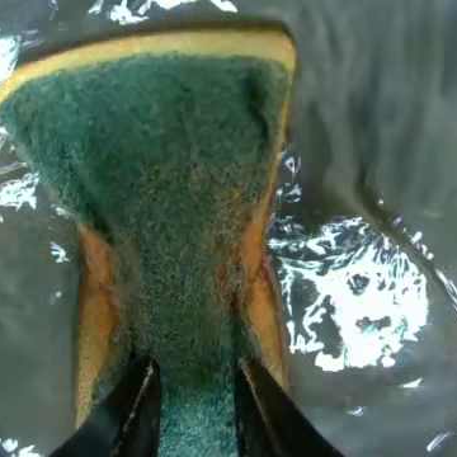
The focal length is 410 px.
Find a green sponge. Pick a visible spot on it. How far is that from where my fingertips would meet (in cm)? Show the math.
Where the fingertips would meet: at (196, 378), depth ≈ 9.5 cm
Green sponge: at (145, 126), depth ≈ 9.0 cm
Ahead = object depth - fingertip depth = 9.0 - 9.5 = -0.5 cm
Right of the fingertips ≈ -1.1 cm
Down from the fingertips ≈ -5.7 cm
Total distance = sqrt(ahead^2 + right^2 + down^2) = sqrt((-0.5)^2 + (-1.1)^2 + (-5.7)^2) = 5.8 cm
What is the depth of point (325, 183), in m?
0.10
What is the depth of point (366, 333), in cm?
11.1
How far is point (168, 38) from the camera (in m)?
0.09
